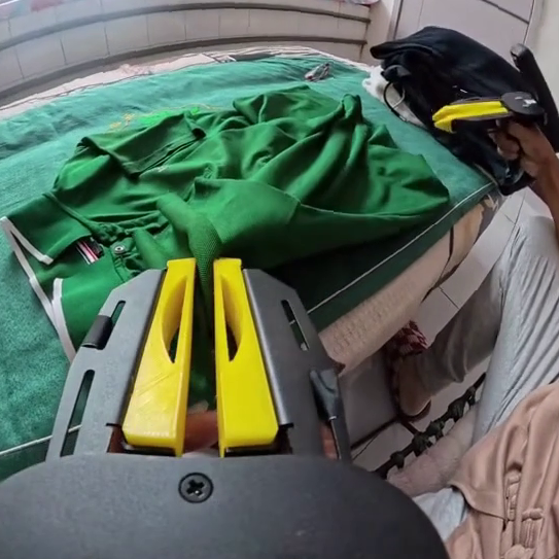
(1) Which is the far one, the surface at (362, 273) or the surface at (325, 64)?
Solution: The surface at (325, 64).
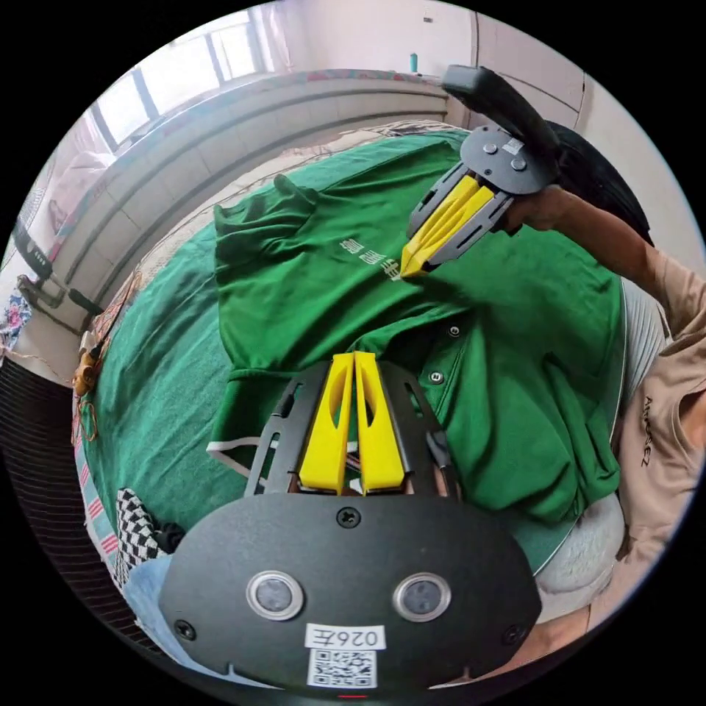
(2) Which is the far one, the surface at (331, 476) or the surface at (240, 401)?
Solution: The surface at (240, 401).
